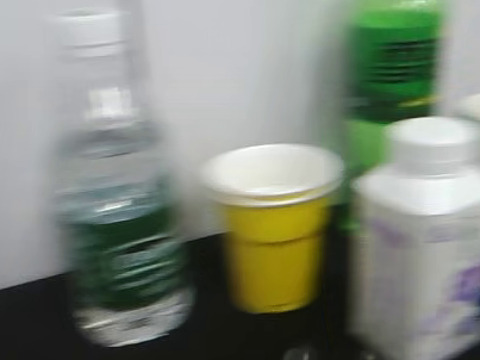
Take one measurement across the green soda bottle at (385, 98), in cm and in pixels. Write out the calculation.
Actual span ≈ 5.4 cm
Edge pixels: (349, 95), (433, 104)
Span in pixels = sqrt((433 - 349)^2 + (104 - 95)^2) = 84 px
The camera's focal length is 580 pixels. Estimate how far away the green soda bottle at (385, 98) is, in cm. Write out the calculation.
Distance = focal length * actual span / span in pixels = 580 * 5.4 / 84 = 37.3 cm
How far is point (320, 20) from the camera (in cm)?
40.5
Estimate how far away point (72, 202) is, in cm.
28.5
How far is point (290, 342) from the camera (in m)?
0.322
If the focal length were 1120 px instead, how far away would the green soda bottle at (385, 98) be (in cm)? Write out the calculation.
Distance = focal length * actual span / span in pixels = 1120 * 5.4 / 84 = 72.0 cm
